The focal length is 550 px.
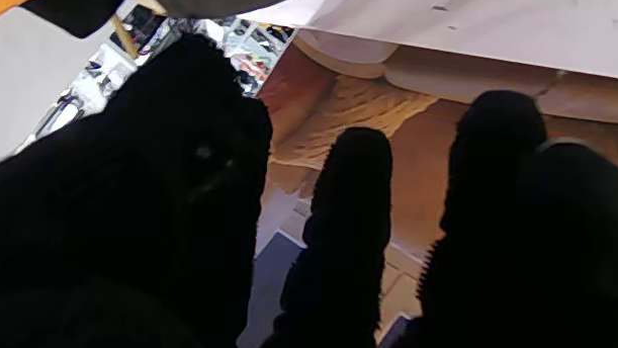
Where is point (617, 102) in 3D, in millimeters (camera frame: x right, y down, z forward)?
(292, -69, 557)

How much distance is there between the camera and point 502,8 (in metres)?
0.481

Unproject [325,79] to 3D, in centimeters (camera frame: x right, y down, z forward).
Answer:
(2.5, -16.8, 97.6)

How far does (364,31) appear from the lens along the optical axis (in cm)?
66.8

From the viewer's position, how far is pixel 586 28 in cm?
44.2

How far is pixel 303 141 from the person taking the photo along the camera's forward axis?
0.901 m

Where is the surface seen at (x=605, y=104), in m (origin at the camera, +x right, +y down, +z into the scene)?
(0.285, -0.069, 0.566)

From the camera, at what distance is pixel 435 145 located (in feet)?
2.336

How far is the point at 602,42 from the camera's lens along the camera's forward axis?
1.465 ft

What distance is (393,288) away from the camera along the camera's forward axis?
1.958 ft

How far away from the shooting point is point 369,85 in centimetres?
89.5

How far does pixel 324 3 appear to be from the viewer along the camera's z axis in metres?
0.662

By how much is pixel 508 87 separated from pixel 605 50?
21.9 centimetres
